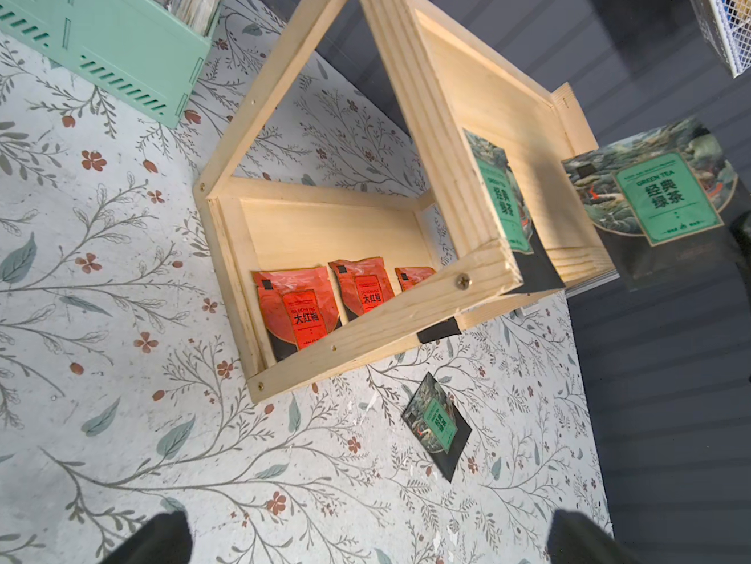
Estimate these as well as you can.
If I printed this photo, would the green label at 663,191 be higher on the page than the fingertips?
Yes.
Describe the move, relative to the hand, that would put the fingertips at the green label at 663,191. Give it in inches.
6.6 inches to the right; 1.9 inches up; 6.3 inches forward.
